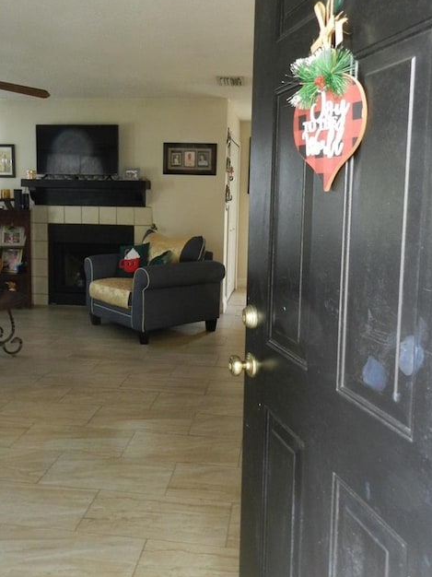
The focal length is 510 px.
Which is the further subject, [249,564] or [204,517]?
[204,517]

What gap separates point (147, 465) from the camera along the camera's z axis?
2.59 m

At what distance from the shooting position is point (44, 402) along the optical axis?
332 centimetres

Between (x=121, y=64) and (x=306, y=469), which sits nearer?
(x=306, y=469)

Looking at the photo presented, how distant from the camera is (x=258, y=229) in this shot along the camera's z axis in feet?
4.29

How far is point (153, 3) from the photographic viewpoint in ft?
9.39

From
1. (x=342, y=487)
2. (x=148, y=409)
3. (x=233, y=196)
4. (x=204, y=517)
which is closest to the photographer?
(x=342, y=487)

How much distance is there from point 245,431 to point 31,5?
2839 mm

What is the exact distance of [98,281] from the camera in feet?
16.7

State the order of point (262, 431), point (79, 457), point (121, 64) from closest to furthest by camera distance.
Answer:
point (262, 431), point (79, 457), point (121, 64)

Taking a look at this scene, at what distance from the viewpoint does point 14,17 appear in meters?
3.17

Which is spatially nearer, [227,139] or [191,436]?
[191,436]

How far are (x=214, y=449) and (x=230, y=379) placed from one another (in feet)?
3.61

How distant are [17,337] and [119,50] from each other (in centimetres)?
256

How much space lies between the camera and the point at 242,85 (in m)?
4.85

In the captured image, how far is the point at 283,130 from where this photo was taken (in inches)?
45.8

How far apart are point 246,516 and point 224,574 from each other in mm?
532

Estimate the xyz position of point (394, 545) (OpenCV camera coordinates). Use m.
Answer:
(0.28, 0.41, 0.85)

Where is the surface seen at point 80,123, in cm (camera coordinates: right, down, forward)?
(-162, -198, 589)

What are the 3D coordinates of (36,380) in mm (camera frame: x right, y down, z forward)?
(-1313, 664, 3726)

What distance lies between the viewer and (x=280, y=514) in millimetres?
1272

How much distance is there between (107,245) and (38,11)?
3.26 m

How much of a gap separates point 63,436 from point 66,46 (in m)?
2.86
